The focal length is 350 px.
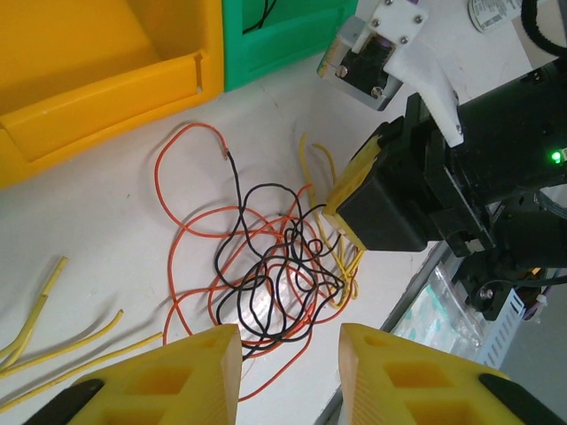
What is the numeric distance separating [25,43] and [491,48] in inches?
19.74

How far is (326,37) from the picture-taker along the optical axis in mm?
246

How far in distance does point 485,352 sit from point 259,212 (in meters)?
0.295

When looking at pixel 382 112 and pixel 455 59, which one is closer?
pixel 382 112

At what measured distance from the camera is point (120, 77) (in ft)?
0.517

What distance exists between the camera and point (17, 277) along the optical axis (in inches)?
6.54

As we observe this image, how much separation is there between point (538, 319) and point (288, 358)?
1.191 feet

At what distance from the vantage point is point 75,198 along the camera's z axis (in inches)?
7.22

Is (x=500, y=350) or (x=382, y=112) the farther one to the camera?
(x=500, y=350)

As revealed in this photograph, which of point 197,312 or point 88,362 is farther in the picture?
point 197,312

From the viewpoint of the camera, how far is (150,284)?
19.7 cm

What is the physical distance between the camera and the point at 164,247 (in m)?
0.204

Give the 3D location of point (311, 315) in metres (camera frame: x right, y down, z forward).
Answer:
(0.020, 0.074, 0.250)

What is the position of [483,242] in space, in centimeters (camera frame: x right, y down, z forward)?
(10.0, 1.5, 17.4)

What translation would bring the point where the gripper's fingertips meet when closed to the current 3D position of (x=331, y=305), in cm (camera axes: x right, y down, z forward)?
(3.4, 3.5, 16.7)

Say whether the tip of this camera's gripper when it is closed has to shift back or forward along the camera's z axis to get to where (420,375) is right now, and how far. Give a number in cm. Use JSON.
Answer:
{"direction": "back", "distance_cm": 2.3}

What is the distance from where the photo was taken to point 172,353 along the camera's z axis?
73 millimetres

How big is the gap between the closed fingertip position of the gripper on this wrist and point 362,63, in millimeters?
126

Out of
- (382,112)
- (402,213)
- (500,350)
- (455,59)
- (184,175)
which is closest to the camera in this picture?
(402,213)

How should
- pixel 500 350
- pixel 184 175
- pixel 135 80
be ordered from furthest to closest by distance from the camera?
pixel 500 350
pixel 184 175
pixel 135 80

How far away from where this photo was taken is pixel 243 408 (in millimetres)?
217

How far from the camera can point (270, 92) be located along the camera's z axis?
0.257 m

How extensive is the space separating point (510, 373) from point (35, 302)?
0.446 m

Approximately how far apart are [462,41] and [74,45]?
1.351 ft

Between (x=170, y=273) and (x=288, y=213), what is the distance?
0.090 meters

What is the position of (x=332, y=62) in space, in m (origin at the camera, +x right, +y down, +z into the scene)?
(0.023, -0.071, 0.165)

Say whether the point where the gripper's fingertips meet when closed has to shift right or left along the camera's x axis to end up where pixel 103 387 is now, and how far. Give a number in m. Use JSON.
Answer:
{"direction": "left", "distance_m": 0.034}
